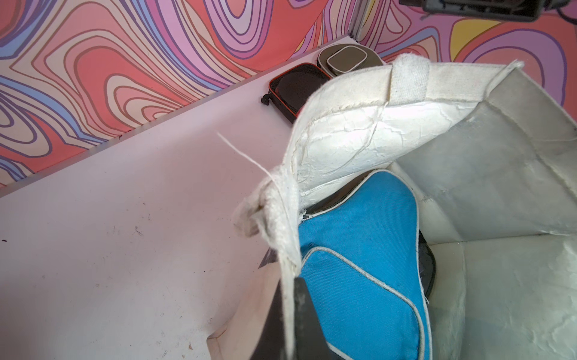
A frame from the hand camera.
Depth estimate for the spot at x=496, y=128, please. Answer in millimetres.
182 mm.
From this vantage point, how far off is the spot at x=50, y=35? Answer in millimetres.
309 mm.
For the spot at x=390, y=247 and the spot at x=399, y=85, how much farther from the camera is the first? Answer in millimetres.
91 mm.
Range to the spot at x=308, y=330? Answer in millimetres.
64 mm.
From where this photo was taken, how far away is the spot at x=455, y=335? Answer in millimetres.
254 mm.
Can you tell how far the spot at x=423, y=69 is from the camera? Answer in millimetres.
159 mm.
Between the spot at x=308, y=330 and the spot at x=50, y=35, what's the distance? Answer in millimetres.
510 mm.
